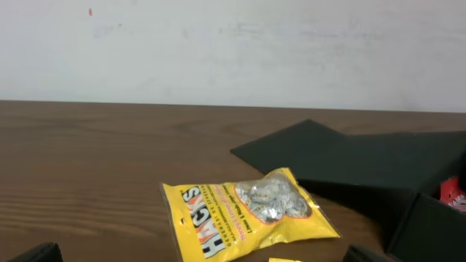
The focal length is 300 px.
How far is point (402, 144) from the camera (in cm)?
40.2
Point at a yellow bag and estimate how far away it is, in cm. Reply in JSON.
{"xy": [231, 217], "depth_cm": 30.1}
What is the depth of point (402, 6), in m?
0.53
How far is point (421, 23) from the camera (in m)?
0.55
